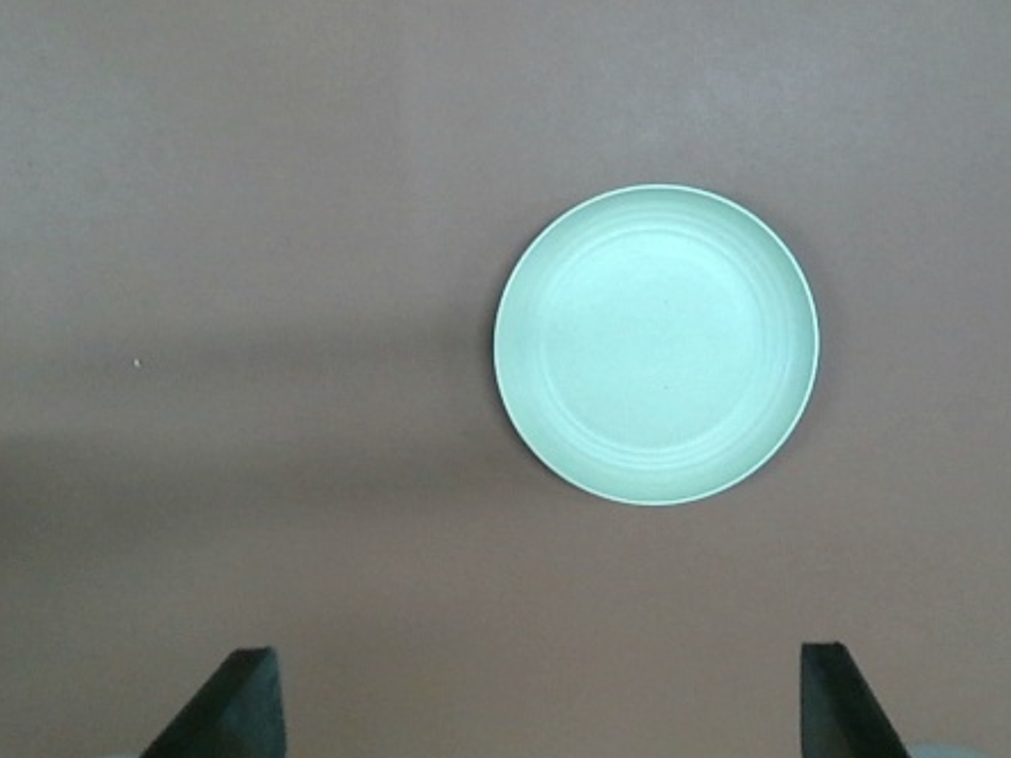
width across the pale green plate near (656, 344): 224 millimetres.
the pale green plate near (656, 344) distance to camera: 623 millimetres.
